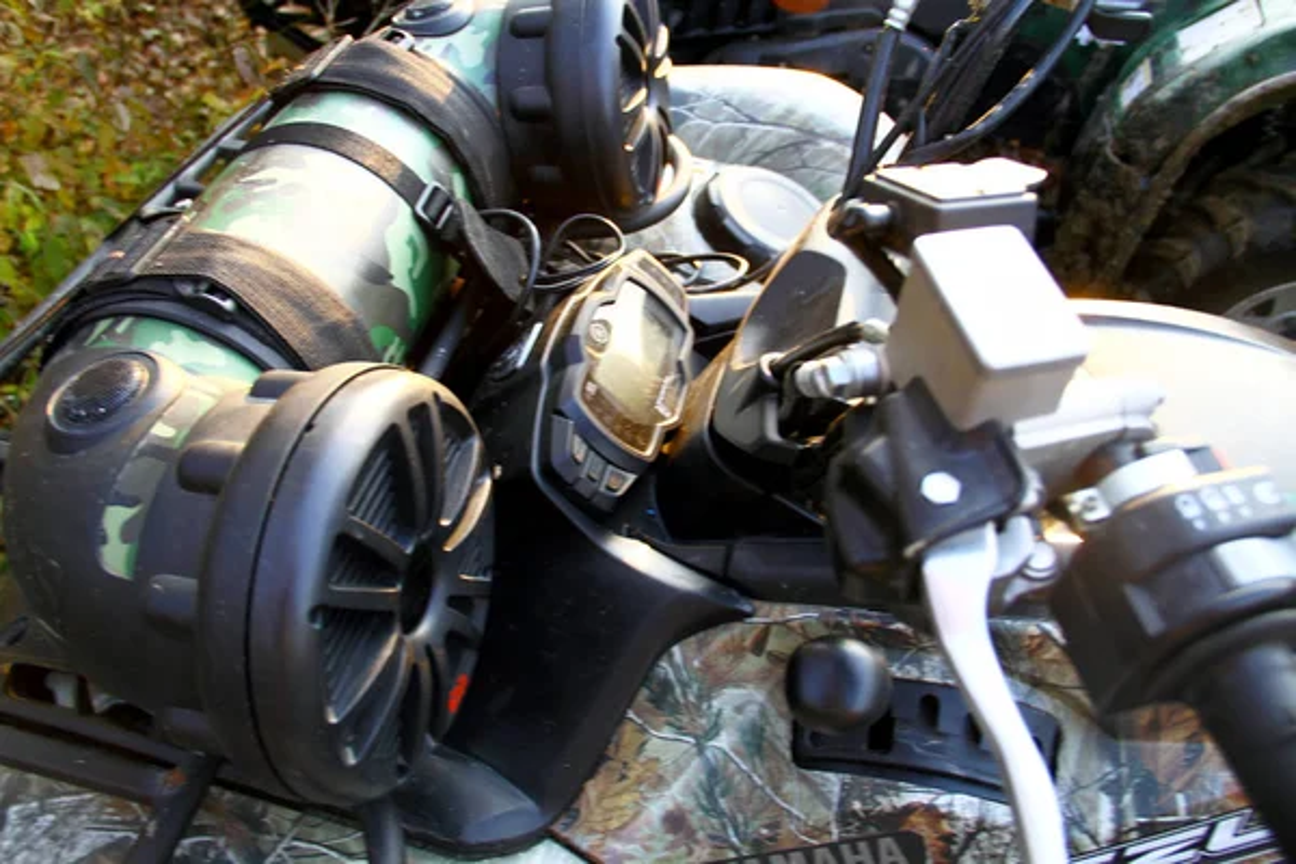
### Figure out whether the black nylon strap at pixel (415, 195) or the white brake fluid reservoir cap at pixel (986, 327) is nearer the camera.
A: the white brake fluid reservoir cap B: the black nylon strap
A

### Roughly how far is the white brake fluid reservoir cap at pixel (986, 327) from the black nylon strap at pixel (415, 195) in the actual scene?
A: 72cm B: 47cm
B

